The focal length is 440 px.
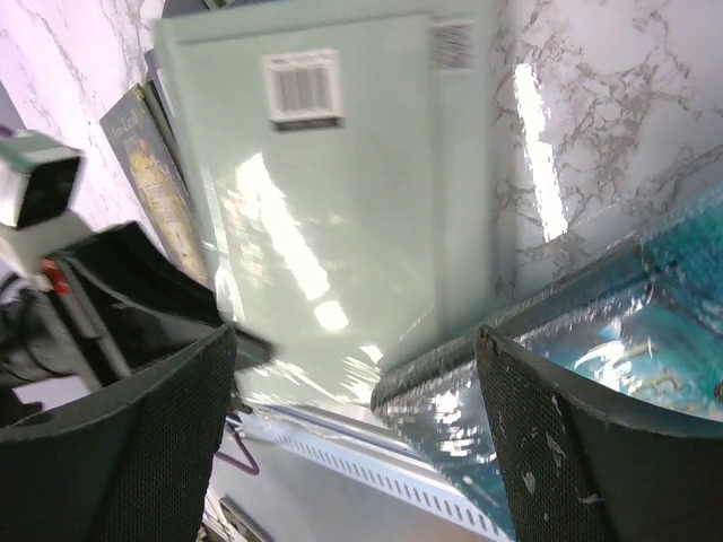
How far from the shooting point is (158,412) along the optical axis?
9.3 centimetres

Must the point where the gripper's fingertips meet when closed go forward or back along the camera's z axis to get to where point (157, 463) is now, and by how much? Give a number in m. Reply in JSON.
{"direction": "back", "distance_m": 0.057}

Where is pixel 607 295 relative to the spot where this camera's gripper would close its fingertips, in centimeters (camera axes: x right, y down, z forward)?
(9.4, -1.2, 1.4)

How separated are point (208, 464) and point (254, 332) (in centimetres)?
13.6

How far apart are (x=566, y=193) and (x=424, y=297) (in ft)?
0.276

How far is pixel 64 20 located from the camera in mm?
434

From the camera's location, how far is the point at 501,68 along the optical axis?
198 mm

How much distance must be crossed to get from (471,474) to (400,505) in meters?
0.228

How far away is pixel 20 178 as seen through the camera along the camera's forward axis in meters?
0.218

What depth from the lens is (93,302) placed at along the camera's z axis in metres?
0.232

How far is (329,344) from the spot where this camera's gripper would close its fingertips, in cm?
10.9

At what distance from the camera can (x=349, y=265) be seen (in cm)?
23.1

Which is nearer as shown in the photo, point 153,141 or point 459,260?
point 459,260

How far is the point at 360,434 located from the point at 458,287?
0.244 metres

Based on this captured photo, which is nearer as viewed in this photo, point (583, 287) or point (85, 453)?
point (85, 453)

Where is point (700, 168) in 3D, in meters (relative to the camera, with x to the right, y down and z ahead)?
(0.131, -0.040, 0.168)

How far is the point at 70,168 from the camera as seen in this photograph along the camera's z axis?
240 millimetres

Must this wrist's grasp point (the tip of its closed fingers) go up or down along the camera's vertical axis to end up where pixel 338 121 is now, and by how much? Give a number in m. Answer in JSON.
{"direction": "up", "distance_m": 0.089}

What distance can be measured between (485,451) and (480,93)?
0.569ft

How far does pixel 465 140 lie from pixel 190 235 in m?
0.279

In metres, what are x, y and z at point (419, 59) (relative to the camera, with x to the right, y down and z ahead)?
(0.025, -0.090, 0.186)

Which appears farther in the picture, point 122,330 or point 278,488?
point 278,488

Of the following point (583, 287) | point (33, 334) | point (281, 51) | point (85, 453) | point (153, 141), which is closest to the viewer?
point (85, 453)

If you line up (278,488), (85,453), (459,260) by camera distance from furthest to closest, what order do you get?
1. (278,488)
2. (459,260)
3. (85,453)

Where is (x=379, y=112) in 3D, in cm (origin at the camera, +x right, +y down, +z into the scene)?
(0.9, -7.1, 19.6)

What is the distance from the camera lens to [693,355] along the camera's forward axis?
157 millimetres

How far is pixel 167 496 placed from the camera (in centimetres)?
9.7
